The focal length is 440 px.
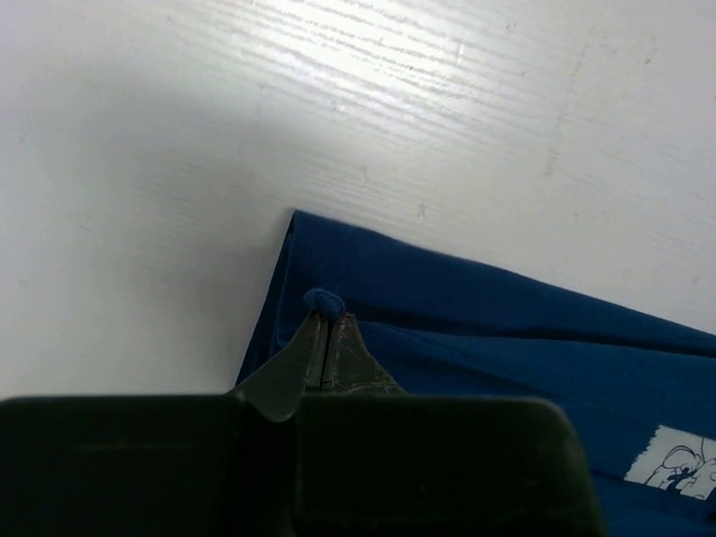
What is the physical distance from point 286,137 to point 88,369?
0.145 m

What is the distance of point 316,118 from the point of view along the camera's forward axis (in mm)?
182

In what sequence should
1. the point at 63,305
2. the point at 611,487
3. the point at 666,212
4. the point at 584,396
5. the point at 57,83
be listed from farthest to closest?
the point at 611,487
the point at 584,396
the point at 666,212
the point at 63,305
the point at 57,83

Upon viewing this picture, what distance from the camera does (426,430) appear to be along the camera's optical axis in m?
0.033

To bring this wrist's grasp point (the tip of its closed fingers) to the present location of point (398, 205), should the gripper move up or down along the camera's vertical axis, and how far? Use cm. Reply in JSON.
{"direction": "up", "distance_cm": 4.8}

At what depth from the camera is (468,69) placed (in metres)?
0.183

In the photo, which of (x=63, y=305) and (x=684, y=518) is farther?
(x=684, y=518)

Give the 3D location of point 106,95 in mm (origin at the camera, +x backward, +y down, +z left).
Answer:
(-168, -68, 94)

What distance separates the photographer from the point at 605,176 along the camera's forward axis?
20.9 centimetres

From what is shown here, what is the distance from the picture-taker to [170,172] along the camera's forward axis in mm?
182

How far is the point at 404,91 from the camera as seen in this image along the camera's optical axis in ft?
0.600

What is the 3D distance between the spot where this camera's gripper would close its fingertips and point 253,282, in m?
0.069

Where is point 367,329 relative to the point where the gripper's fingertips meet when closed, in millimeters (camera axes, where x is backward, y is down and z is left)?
(-69, 11, -14)

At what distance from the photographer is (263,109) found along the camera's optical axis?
17.8 cm

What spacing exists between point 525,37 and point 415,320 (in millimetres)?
135

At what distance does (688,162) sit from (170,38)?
0.789 feet

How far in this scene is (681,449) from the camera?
28.5 cm

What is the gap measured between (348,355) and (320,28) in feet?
0.438

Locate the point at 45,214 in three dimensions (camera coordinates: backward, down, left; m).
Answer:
(-0.181, -0.024, 0.127)

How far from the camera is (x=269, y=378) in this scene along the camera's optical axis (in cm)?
8.7

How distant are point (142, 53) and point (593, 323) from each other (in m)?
0.250

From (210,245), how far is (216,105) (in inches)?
2.33

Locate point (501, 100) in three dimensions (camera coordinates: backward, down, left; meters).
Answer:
(-0.190, -0.075, -0.066)

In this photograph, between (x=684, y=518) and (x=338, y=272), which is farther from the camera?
(x=684, y=518)

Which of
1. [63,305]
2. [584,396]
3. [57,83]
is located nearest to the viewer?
[57,83]

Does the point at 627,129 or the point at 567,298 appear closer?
the point at 627,129

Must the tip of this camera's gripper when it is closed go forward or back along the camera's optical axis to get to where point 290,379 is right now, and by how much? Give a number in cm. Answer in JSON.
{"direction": "back", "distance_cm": 6.2}
